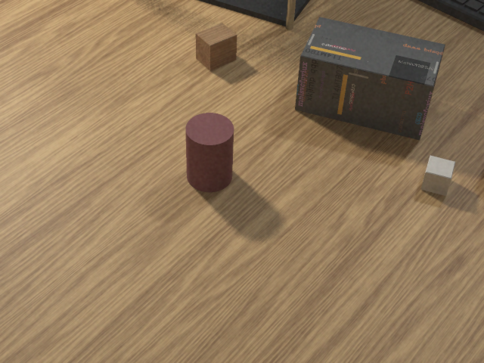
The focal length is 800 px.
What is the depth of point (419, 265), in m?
0.685
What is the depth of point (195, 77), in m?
0.852
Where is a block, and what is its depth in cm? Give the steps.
Location: (438, 175)
Edge pixels: (433, 192), (442, 159)
Apparent span = √((442 - 433)² + (192 - 159)²) = 34 px
Real span ≈ 3.2 cm
Distance = focal length · real span / apparent span = 800 · 3.2 / 34 = 75.3 cm
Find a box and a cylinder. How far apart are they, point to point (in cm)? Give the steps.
Box: pixel (368, 77), depth ≈ 76.2 cm
Cylinder: pixel (209, 152), depth ≈ 70.0 cm
Offset in the image plane ≈ 16.5 cm
Depth offset = 76.2 - 70.0 = 6.2 cm
Straight-line distance = √(offset in the image plane² + depth offset²) = √(16.5² + 6.2²) = 17.6 cm
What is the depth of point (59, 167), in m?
0.752
